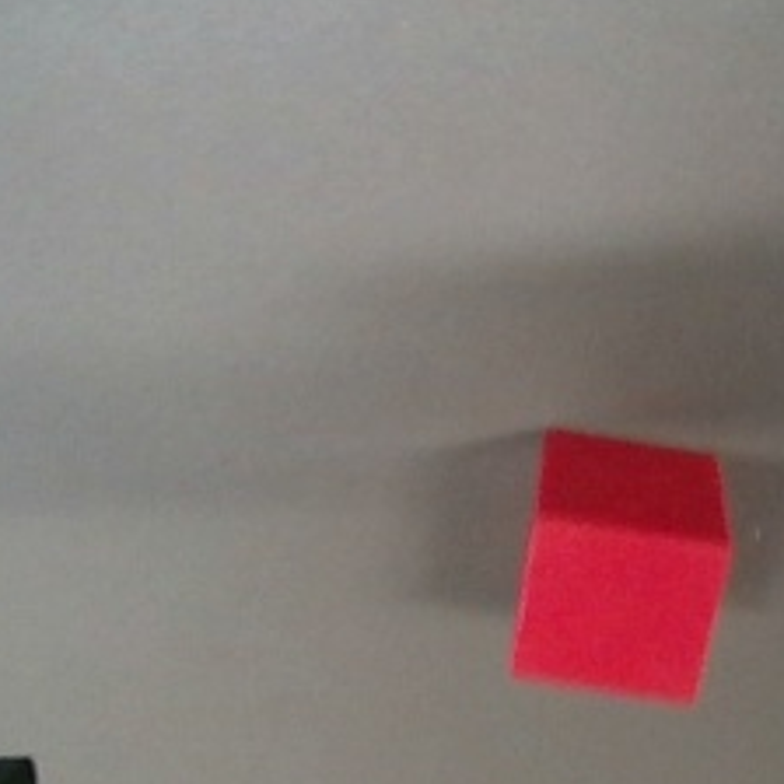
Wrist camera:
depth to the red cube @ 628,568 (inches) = 9
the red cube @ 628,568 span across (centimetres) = 3
